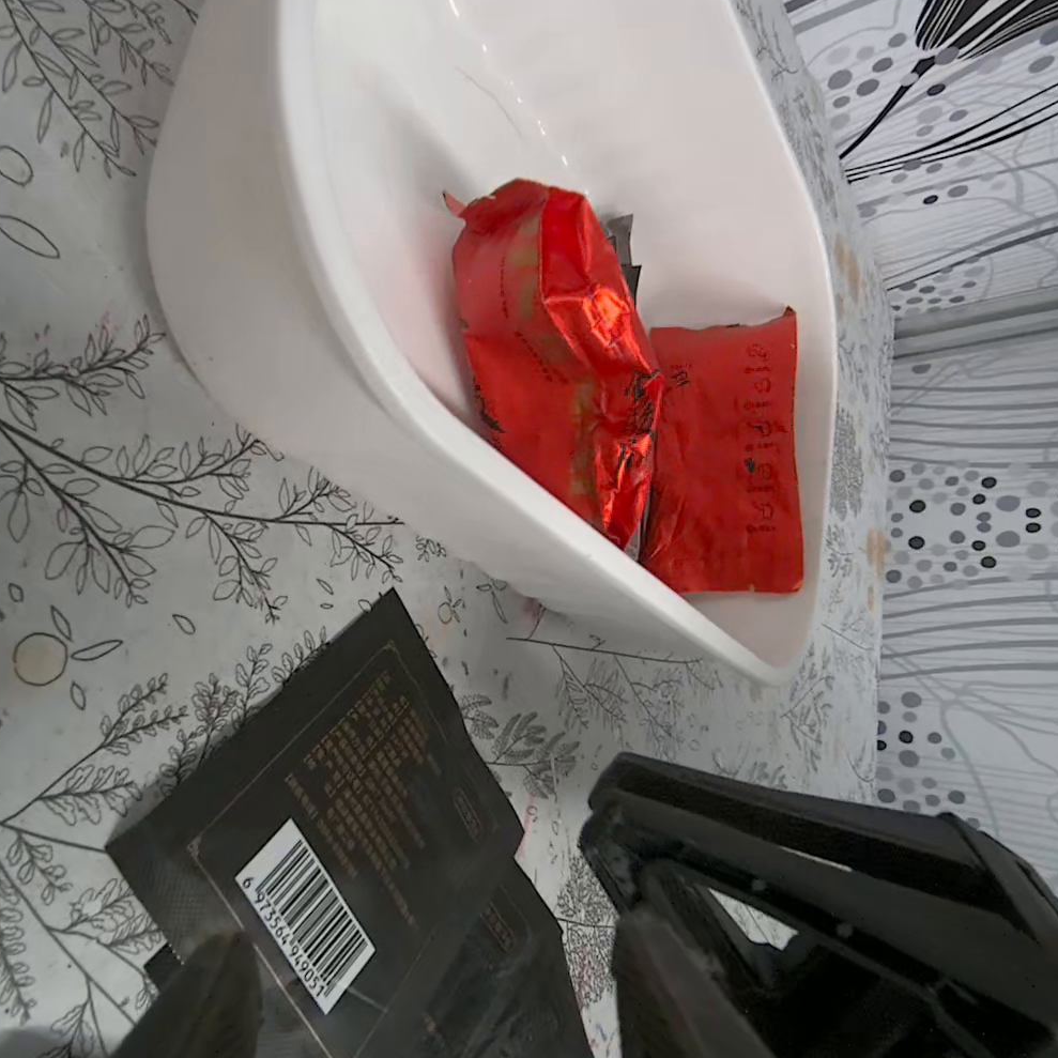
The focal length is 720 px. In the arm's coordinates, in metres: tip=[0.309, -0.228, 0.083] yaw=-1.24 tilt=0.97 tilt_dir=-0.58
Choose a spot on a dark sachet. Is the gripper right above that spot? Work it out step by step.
Dark sachet: at (337, 836)
Going straight down, the gripper lands at: (166, 846)
Offset right in the image ≈ 0.039 m
Offset up in the image ≈ -0.006 m
Image right, in the arm's axes = (cos(yaw), sin(yaw)) = (cos(-1.24), sin(-1.24)) = (0.325, -0.946)
Image up, in the arm's axes = (-sin(yaw), cos(yaw)) = (0.946, 0.325)
Move = offset right × image right + offset up × image up = 0.039 × (0.325, -0.946) + (-0.006) × (0.946, 0.325) = (0.007, -0.039) m
Goal = tip + move = (0.309, -0.228) + (0.007, -0.039) = (0.316, -0.267) m
Distance to move = √(0.007² + (-0.039)²) = 0.040 m
Lined up (within 0.02 m)? 0.040 ≥ 0.02, so no
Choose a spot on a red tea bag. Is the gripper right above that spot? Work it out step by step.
Red tea bag: at (722, 520)
Going straight down, the gripper lands at: (166, 846)
Offset right in the image ≈ 0.196 m
Offset up in the image ≈ 0.070 m
Image right, in the arm's axes = (cos(yaw), sin(yaw)) = (cos(-1.24), sin(-1.24)) = (0.325, -0.946)
Image up, in the arm's axes = (-sin(yaw), cos(yaw)) = (0.946, 0.325)
Move = offset right × image right + offset up × image up = 0.196 × (0.325, -0.946) + 0.070 × (0.946, 0.325) = (0.130, -0.163) m
Goal = tip + move = (0.309, -0.228) + (0.130, -0.163) = (0.439, -0.391) m
Distance to move = √(0.130² + (-0.163)²) = 0.208 m
Lined up (within 0.02 m)? 0.208 ≥ 0.02, so no
